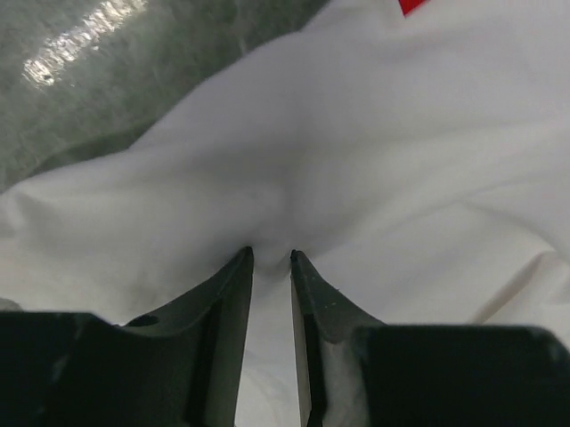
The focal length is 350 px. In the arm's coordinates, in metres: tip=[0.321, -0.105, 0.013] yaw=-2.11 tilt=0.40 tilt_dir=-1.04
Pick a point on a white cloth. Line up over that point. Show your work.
White cloth: pixel (385, 144)
Spot straight below the gripper: (269, 254)
Offset right in the image: about 0.046 m
Offset up in the image: about 0.046 m
Image right, in the arm's axes = (cos(yaw), sin(yaw)) = (cos(-2.11), sin(-2.11)) = (-0.513, -0.858)
Image up, in the arm's axes = (-sin(yaw), cos(yaw)) = (0.858, -0.513)
Move = offset right * image right + offset up * image up = 0.046 * (-0.513, -0.858) + 0.046 * (0.858, -0.513) = (0.016, -0.063) m
New position = tip + move = (0.321, -0.105) + (0.016, -0.063) = (0.337, -0.168) m
Length of the move = sqrt(0.016^2 + (-0.063)^2) = 0.065 m
Lined up before moving (within 0.02 m)? 0.065 >= 0.02, so no
